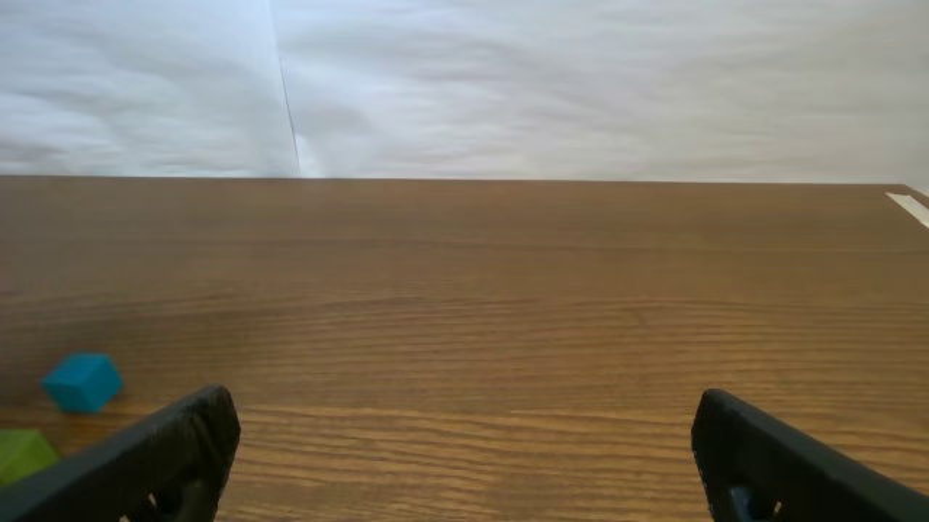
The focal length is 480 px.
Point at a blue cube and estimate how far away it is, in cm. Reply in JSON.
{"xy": [82, 383], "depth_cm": 30.0}
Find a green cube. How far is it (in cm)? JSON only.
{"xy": [26, 451], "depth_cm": 25.8}
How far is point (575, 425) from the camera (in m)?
0.305
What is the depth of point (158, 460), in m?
0.073
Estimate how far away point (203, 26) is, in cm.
54.1
